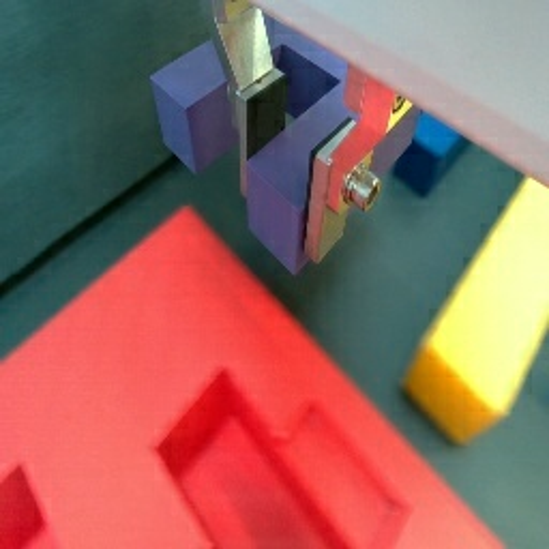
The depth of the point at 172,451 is 13 centimetres.
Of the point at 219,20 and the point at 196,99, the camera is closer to the point at 219,20.
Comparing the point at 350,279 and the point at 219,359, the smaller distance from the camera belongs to the point at 219,359.
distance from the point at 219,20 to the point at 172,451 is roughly 13 centimetres
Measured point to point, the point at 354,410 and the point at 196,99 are 14 centimetres apart.
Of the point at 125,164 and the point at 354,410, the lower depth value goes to the point at 354,410.
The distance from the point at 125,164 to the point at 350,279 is 17 centimetres.
